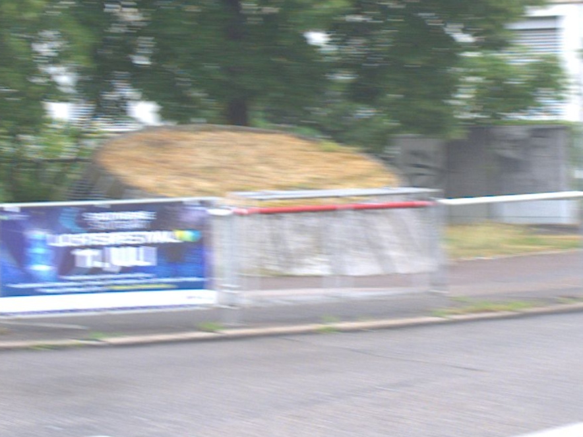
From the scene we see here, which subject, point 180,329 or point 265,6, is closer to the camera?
point 180,329

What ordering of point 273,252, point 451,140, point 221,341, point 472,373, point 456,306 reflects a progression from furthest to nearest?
1. point 451,140
2. point 273,252
3. point 456,306
4. point 221,341
5. point 472,373

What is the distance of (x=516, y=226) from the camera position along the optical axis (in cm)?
2778

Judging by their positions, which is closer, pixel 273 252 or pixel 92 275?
pixel 92 275

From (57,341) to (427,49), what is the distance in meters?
14.6

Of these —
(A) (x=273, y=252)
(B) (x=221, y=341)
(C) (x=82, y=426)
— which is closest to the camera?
(C) (x=82, y=426)

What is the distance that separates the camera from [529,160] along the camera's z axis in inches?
1349

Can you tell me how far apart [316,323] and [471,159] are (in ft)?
53.5

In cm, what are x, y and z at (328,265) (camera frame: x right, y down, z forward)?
(37, 49, 2332)

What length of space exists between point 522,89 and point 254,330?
57.8 ft

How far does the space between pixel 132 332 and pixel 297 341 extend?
1414 millimetres

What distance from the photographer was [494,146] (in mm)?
34482

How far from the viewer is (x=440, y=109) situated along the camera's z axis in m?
31.8

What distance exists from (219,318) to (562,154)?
16344mm

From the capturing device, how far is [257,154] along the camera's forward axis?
25429mm

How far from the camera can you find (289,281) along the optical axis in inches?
865

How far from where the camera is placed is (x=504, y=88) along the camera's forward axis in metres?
35.3

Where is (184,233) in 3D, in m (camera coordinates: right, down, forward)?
(-0.89, 0.12, 18.63)

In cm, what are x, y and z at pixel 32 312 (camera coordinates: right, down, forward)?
(-210, 76, 1832)

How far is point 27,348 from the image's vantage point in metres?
17.5

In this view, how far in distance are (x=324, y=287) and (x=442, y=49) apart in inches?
419

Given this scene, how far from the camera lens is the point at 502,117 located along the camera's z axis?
3534 centimetres
